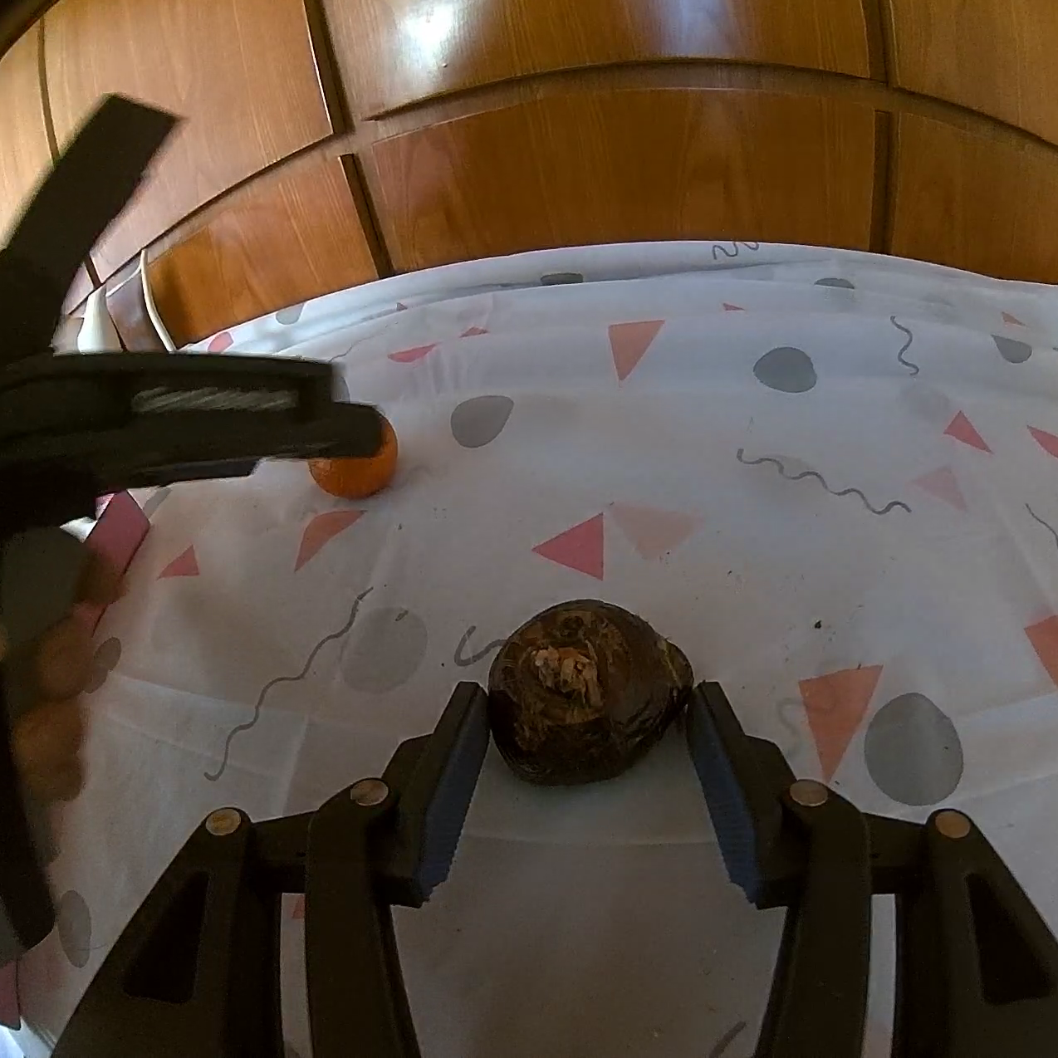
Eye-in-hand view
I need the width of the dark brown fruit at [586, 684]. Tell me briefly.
That'd be about 39 millimetres.
